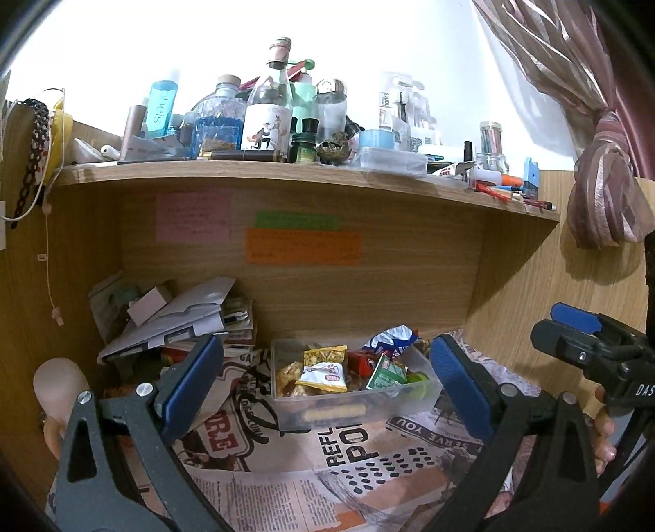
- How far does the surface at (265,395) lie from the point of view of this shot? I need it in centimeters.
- I'd estimate 36.4 centimeters.
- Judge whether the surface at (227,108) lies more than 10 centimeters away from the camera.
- yes
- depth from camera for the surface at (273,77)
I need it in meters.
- It's about 0.220 meters away.
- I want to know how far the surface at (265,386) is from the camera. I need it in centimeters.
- Estimated at 38.4 centimeters.
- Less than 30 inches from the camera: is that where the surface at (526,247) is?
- yes
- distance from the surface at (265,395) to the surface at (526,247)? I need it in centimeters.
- It's about 56.4 centimeters.
